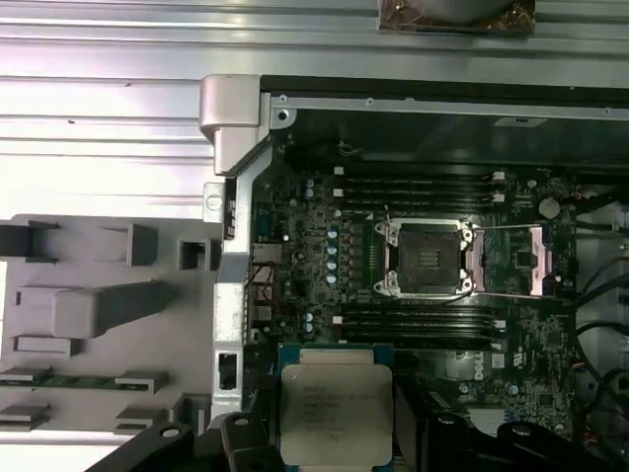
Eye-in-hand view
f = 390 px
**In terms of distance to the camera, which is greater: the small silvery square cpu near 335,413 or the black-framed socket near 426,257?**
The black-framed socket is deeper.

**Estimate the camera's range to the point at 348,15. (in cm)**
It's about 40.3cm away.

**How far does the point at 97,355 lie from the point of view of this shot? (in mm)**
It's 373mm away.

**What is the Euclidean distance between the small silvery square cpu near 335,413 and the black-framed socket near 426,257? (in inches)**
approx 9.9in

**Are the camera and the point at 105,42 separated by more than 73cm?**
No

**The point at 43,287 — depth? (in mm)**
The camera is 369mm from the point at 43,287.

